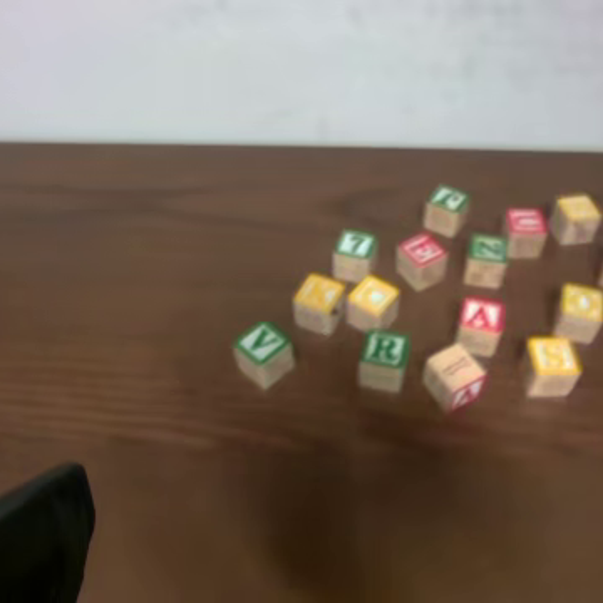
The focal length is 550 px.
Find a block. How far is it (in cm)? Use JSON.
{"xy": [262, 349], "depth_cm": 38.1}
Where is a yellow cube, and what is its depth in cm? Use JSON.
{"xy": [376, 295], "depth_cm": 41.1}
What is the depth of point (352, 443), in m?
0.37
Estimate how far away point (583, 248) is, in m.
0.49
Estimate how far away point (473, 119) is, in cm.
56.9
